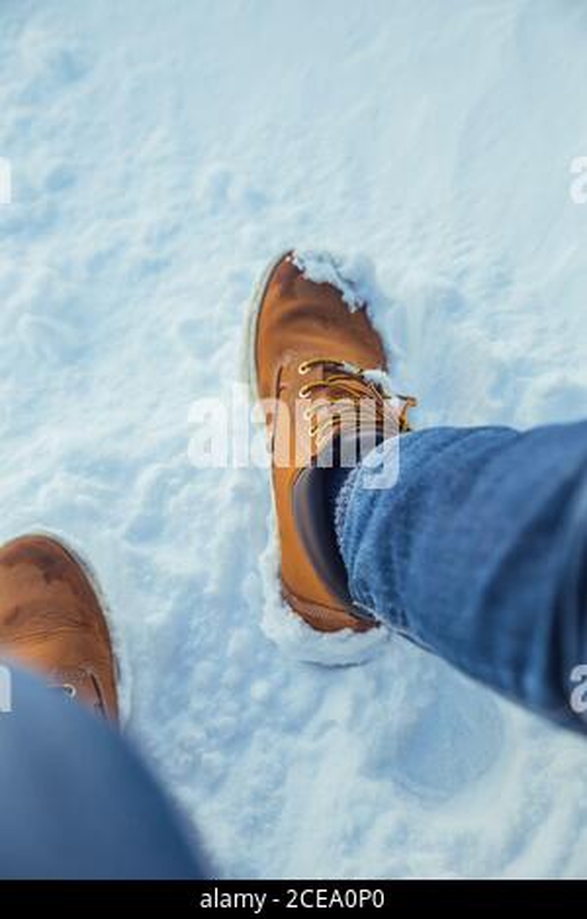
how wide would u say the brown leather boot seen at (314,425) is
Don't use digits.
Eleven centimetres.
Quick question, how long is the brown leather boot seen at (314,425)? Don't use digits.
Twenty-nine centimetres.
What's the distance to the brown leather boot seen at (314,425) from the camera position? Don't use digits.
Ninety-two centimetres.
